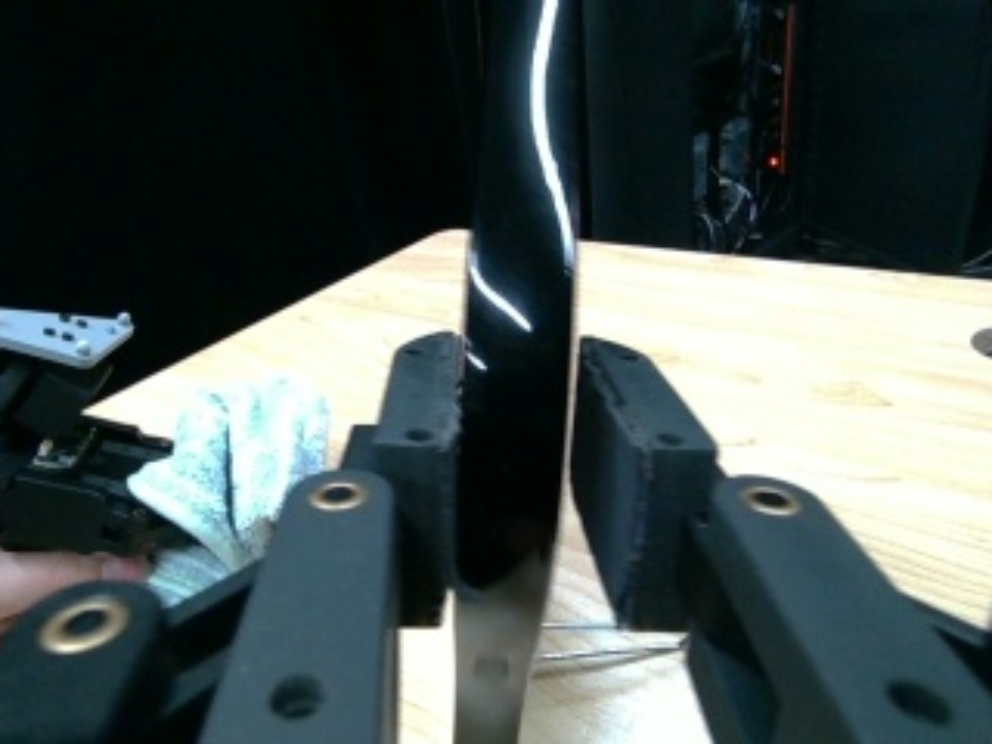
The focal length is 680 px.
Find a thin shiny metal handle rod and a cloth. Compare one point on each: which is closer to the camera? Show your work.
Thin shiny metal handle rod: pixel (519, 333), depth ≈ 8.3 cm
Cloth: pixel (255, 426), depth ≈ 29.9 cm
Depths: 8.3 < 29.9
Closer to the camera: thin shiny metal handle rod
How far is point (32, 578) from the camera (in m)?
0.278
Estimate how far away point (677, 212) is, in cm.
134.3
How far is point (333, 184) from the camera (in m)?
1.230
